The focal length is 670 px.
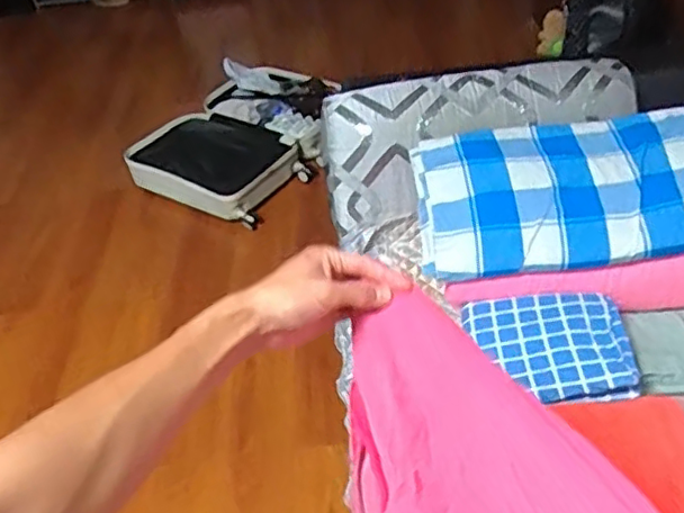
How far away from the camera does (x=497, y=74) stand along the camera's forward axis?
1.48 meters

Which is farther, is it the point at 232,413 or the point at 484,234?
the point at 232,413

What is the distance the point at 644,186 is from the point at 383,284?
0.84 m

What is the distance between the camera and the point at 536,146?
1300 mm

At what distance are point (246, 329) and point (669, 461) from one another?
27.74 inches

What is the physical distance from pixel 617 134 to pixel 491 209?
31.4 centimetres

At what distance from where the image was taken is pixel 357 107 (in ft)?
4.81

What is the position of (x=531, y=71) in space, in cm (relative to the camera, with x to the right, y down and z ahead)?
(41.6, -40.7, 146.2)

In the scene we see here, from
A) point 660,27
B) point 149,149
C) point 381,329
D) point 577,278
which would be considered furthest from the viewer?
point 149,149

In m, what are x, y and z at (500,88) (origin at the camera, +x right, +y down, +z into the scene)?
(0.348, -0.370, 1.468)

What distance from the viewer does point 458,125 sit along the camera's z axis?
4.801ft

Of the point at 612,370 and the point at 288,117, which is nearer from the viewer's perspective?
the point at 612,370

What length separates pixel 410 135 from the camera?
57.40 inches

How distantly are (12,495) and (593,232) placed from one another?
1031mm

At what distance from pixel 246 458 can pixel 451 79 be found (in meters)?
0.99

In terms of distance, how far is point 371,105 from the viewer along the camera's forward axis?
1473 millimetres

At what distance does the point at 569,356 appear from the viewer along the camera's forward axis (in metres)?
1.10

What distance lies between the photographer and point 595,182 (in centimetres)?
123.0

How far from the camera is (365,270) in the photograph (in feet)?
1.86

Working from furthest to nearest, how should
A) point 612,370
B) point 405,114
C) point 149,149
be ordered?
point 149,149, point 405,114, point 612,370

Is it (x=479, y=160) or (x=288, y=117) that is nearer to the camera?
(x=479, y=160)

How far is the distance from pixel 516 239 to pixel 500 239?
30 mm

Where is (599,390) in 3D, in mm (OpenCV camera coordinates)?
(403, 211, 1040)
